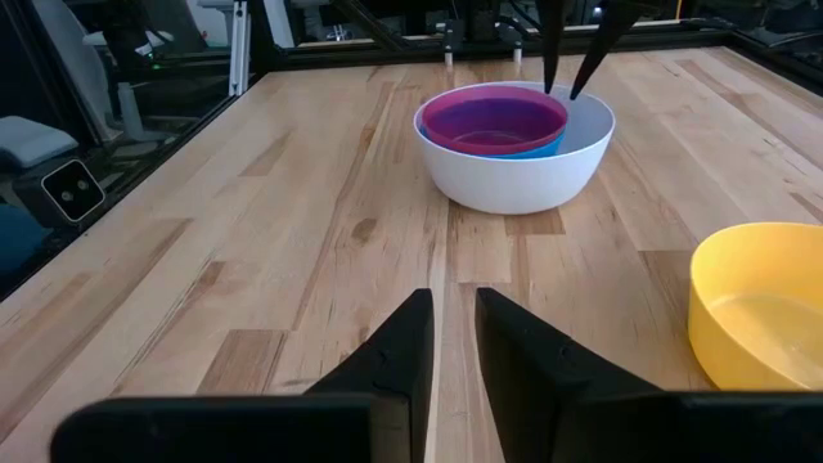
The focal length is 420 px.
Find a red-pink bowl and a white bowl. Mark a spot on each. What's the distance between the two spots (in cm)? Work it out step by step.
Red-pink bowl: at (495, 120), depth ≈ 39.9 cm
White bowl: at (495, 185), depth ≈ 30.5 cm
Difference in the image plane ≈ 7.6 cm
Depth difference = 39.9 − 30.5 = 9.4 cm
Distance = √(difference in the image plane² + depth difference²) = √(7.6² + 9.4²) = 12.1 cm
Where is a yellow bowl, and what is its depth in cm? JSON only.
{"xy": [755, 304], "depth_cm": 24.4}
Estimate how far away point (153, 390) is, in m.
0.234
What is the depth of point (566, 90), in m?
0.376
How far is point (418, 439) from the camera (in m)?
0.068
